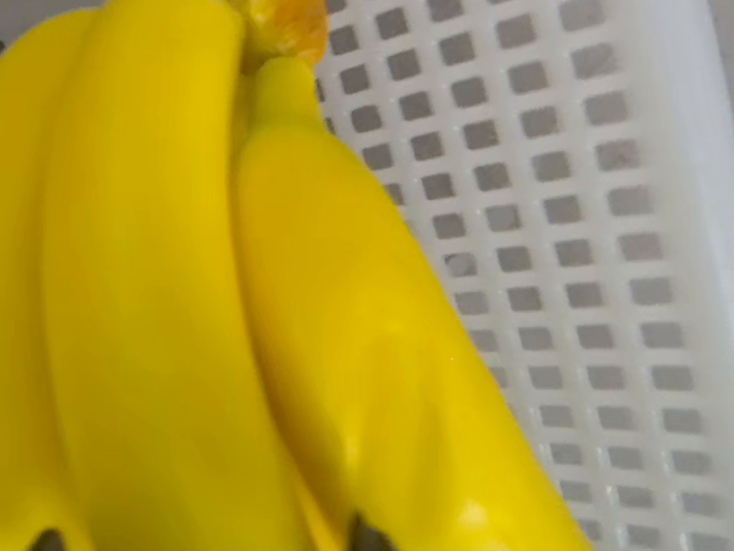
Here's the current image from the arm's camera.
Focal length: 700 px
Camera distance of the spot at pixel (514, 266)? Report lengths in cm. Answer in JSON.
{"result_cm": 18.1}

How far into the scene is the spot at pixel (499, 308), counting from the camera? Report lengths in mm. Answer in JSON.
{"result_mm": 187}

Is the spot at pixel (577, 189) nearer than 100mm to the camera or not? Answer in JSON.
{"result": false}

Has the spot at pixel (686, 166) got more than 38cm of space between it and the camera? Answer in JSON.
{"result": false}

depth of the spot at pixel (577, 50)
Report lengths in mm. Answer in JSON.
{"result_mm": 152}

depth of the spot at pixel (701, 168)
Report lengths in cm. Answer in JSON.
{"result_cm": 15.5}

